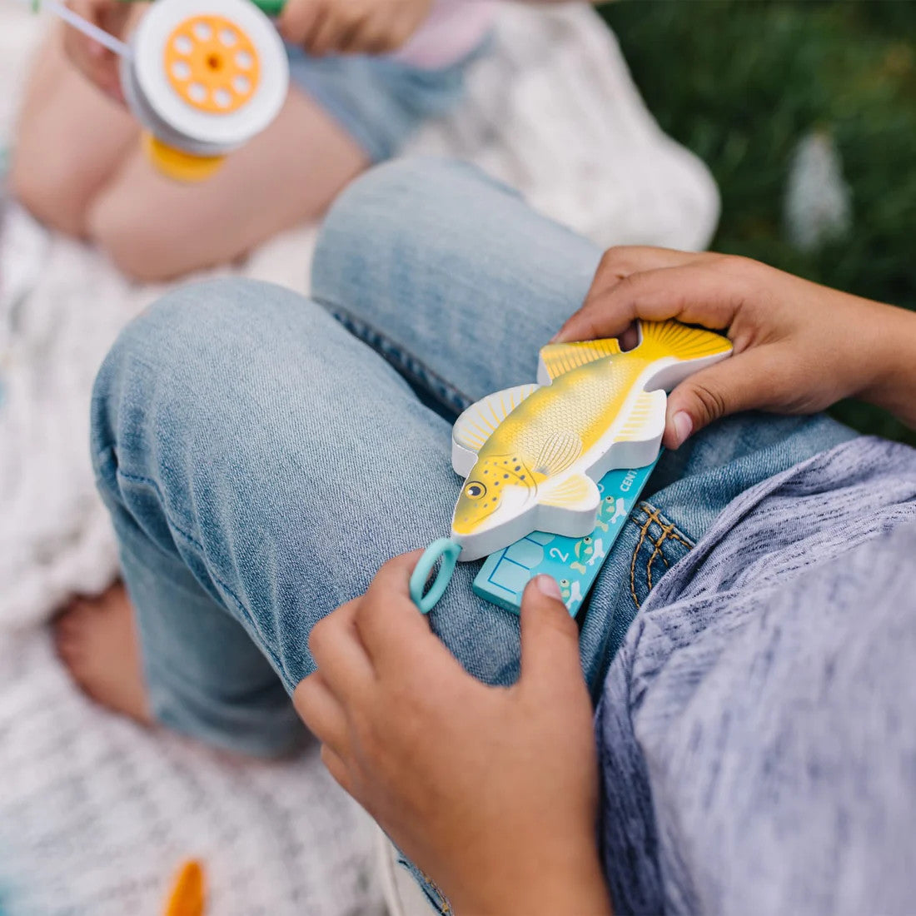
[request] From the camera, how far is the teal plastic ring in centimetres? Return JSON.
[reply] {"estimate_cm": 45.4}
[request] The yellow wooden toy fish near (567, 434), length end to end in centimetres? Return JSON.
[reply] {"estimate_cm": 12.7}
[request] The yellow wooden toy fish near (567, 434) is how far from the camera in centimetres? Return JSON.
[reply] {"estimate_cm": 49.0}
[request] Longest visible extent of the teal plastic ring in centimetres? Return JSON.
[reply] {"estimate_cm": 2.8}
